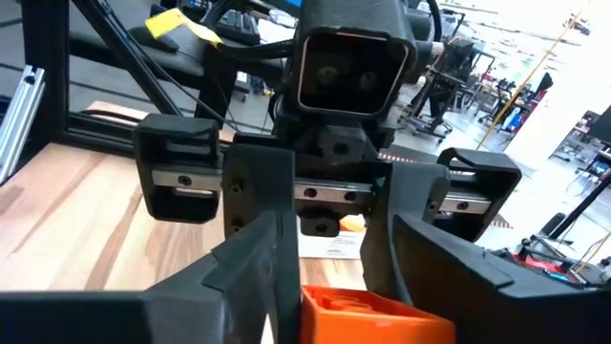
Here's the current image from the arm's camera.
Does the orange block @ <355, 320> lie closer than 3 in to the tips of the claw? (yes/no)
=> yes
